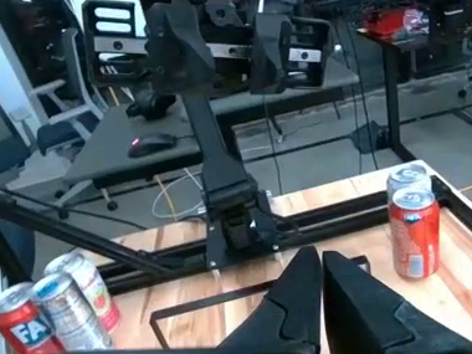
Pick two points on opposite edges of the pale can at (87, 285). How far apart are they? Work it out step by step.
Real size ≈ 12.6 cm
Opposite edges: (57, 257), (119, 315)
Size in pixels = √((119 - 57)² + (315 - 257)²) = 85 px
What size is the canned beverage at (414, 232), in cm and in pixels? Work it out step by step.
Real size ≈ 12.7 cm
Opposite edges: (414, 188), (414, 277)
Size in pixels = 277 - 188 = 89 px
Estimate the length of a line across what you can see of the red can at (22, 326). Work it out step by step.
Real size ≈ 5.4 cm
Opposite edges: (3, 336), (42, 316)
Size in pixels = √((42 - 3)² + (336 - 316)²) = 44 px
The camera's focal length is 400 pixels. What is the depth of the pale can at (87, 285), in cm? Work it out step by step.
Distance = focal length × real size / size in pixels = 400 × 12.6 / 85 = 59.3 cm
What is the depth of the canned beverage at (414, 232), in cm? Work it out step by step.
Distance = focal length × real size / size in pixels = 400 × 12.7 / 89 = 57.1 cm
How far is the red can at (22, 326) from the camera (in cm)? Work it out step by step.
Distance = focal length × real size / size in pixels = 400 × 5.4 / 44 = 49.1 cm
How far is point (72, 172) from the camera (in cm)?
102.2
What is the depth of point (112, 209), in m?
2.801
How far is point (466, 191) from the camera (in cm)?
225.1
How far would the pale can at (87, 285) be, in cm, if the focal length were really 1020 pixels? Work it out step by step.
Distance = focal length × real size / size in pixels = 1020 × 12.6 / 85 = 151.2 cm
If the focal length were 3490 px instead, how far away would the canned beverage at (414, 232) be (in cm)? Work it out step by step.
Distance = focal length × real size / size in pixels = 3490 × 12.7 / 89 = 498.0 cm
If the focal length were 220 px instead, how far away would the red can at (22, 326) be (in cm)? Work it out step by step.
Distance = focal length × real size / size in pixels = 220 × 5.4 / 44 = 27.0 cm
